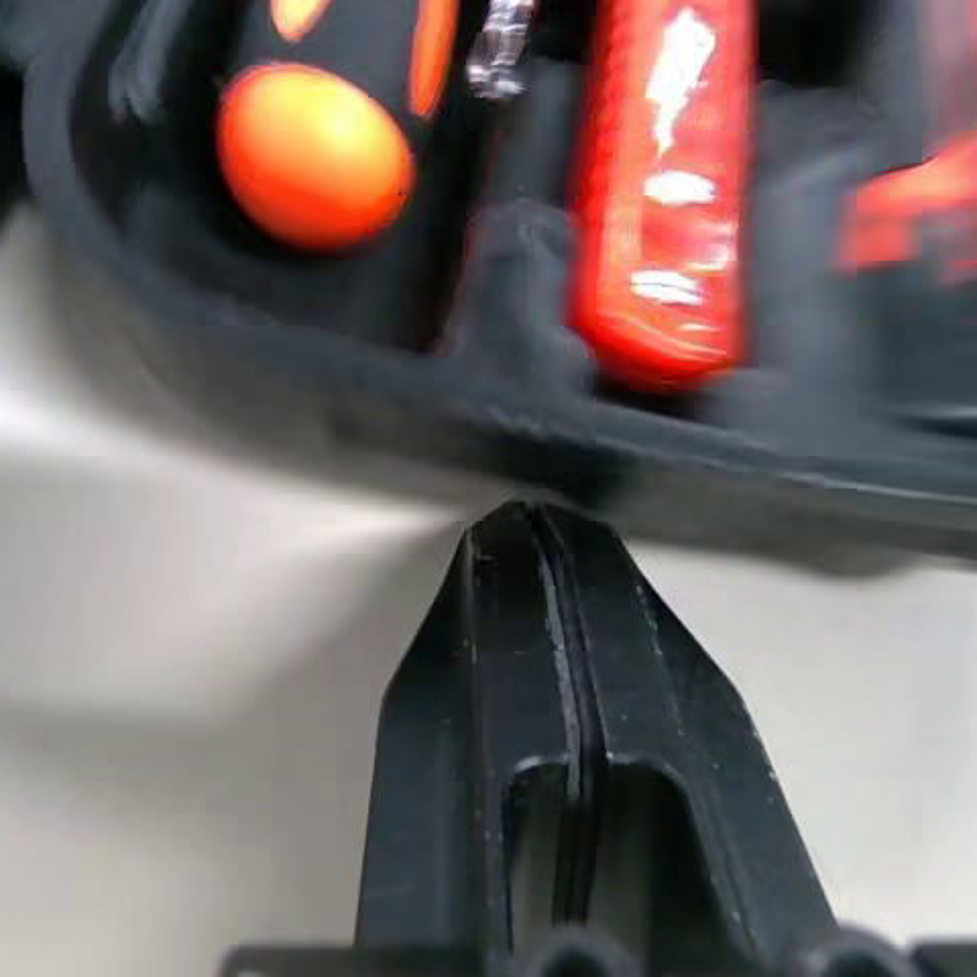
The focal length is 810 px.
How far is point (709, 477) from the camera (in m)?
0.074
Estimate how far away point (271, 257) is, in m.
0.097
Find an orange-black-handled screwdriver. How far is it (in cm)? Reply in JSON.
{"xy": [332, 96], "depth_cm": 8.9}
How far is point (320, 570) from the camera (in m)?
0.096
